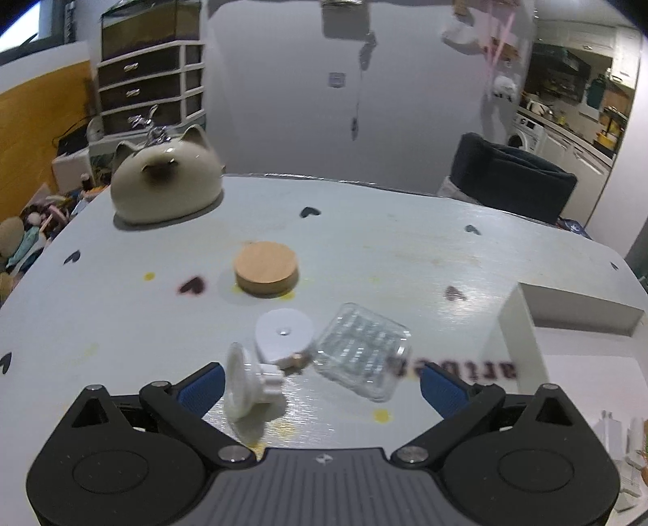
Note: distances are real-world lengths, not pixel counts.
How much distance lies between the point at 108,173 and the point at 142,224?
0.65 m

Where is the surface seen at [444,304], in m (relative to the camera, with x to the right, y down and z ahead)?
(0.131, 0.010, 0.308)

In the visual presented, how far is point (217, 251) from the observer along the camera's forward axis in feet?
1.11

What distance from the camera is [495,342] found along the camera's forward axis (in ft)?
0.91

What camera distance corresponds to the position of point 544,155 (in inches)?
69.53

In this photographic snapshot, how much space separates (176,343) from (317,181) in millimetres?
355

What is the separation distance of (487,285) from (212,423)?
33.7cm

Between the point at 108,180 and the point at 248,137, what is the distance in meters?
0.53

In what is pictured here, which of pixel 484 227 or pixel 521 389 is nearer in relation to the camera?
pixel 521 389

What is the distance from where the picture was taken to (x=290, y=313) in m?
0.26

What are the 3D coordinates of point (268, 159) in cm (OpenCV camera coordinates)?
(-20.5, -50.8, 103.6)

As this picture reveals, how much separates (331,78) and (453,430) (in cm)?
106.0

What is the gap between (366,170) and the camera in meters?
1.04

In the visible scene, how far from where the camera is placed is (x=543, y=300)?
27.8 cm

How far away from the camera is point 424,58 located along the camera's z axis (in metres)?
0.72

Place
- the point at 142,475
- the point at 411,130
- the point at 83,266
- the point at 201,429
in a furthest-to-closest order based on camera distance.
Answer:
the point at 411,130 → the point at 83,266 → the point at 201,429 → the point at 142,475

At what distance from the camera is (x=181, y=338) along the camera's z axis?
9.91 inches

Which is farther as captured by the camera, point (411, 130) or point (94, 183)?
point (411, 130)

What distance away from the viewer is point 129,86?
61.6 centimetres

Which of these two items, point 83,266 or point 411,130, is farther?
point 411,130

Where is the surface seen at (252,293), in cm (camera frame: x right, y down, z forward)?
(-7.0, -0.3, 29.6)

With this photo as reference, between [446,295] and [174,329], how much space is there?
28.5cm

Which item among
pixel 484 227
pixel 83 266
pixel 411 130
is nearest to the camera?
pixel 83 266
